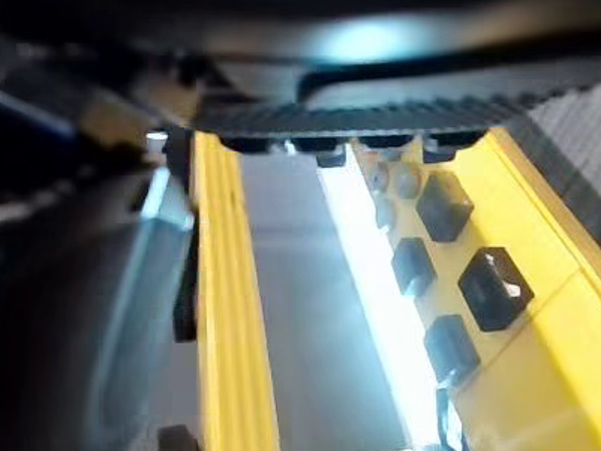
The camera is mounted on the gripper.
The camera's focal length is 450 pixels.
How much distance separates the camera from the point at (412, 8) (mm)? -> about 50 millimetres
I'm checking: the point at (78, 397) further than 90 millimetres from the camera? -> no
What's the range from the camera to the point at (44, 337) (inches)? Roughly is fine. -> about 2 inches
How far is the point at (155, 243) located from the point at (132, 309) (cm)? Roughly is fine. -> about 1 centimetre
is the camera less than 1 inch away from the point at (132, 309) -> no
